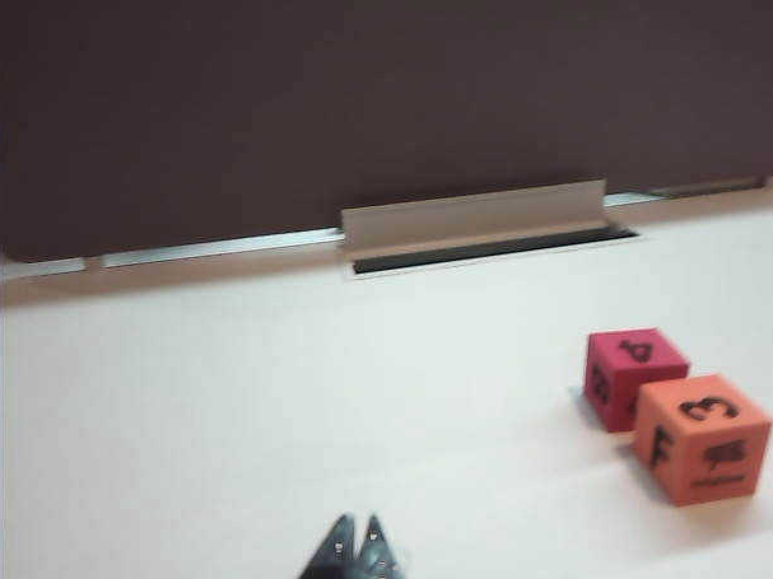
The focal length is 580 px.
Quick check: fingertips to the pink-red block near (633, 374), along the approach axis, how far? 242 millimeters
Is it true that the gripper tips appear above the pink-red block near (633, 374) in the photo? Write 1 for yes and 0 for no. 0
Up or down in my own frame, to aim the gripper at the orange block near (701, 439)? down
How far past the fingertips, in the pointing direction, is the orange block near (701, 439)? 175 millimeters
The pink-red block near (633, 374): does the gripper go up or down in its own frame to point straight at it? down
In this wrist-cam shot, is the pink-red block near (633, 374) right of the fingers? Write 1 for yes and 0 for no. 1
